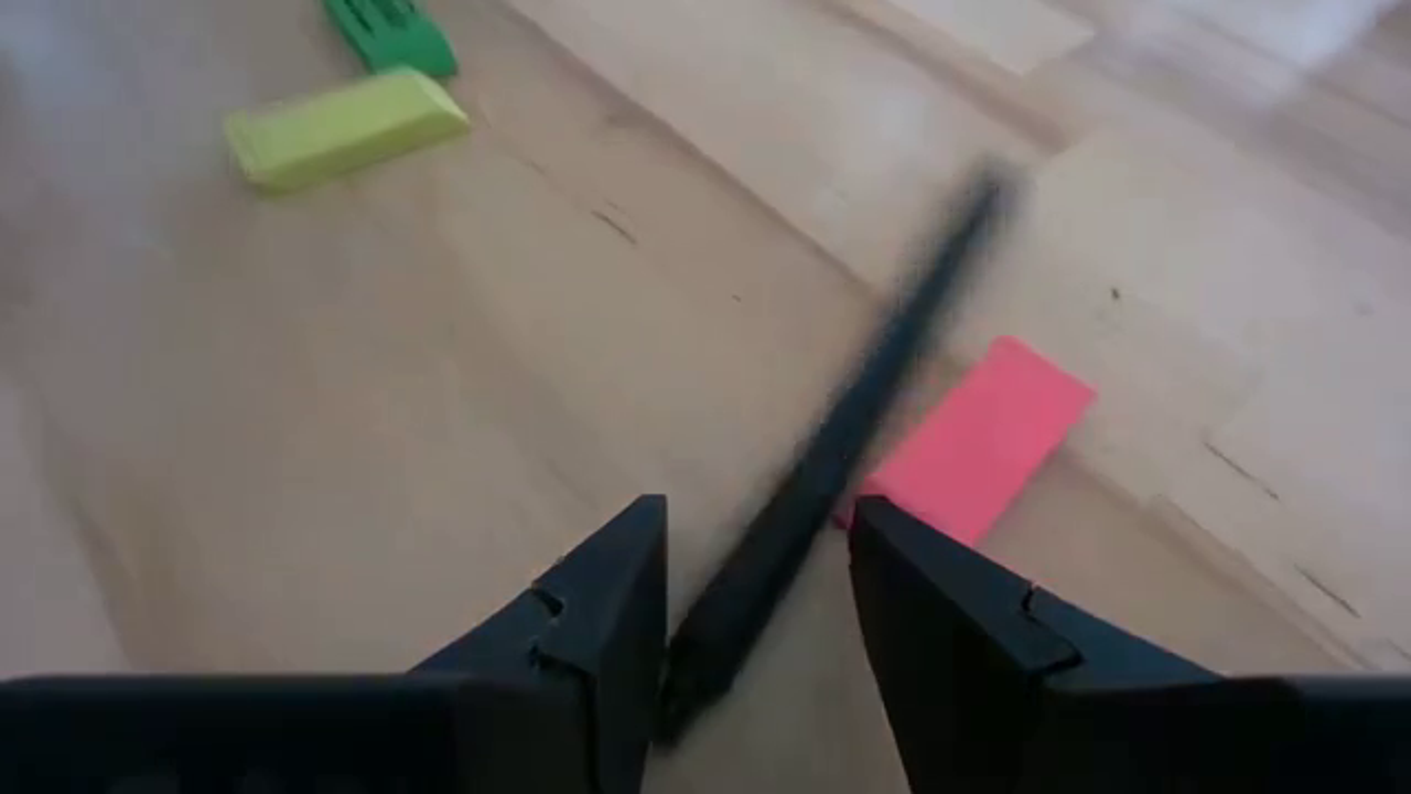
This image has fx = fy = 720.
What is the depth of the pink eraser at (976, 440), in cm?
11.5
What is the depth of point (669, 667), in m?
0.101
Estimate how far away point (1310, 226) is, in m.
0.167
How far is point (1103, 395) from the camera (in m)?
0.136
